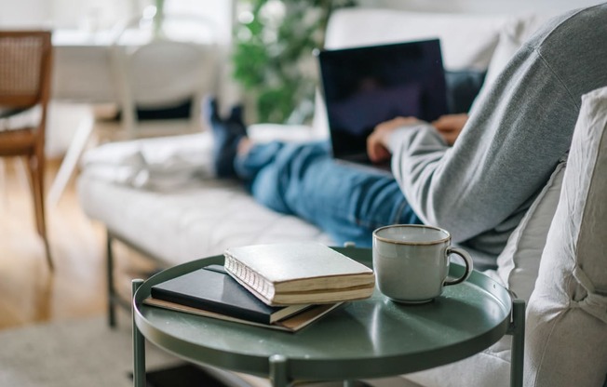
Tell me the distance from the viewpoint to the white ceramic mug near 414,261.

151.2 centimetres

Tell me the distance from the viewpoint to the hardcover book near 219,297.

150.0 centimetres

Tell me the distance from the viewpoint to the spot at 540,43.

156.9 centimetres

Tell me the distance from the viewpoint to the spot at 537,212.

163.4 centimetres

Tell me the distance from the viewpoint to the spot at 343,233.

202.2 centimetres

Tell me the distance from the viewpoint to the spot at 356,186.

199.3 centimetres

